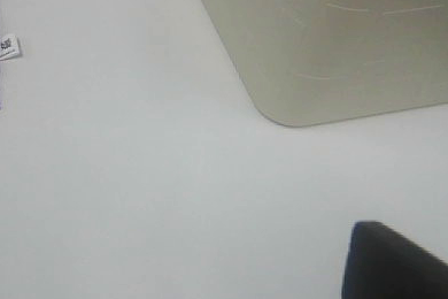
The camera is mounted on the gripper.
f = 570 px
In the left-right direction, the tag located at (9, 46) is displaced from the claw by 4.2 inches to the left.
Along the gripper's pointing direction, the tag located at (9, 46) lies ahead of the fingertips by 14.9 inches.
